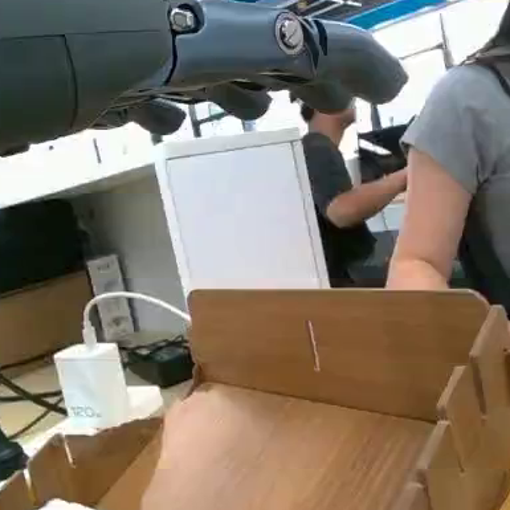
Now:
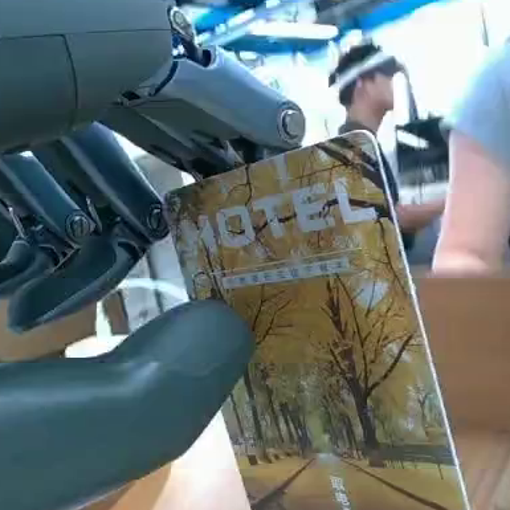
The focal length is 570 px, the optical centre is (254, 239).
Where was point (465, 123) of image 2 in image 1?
[422, 141]
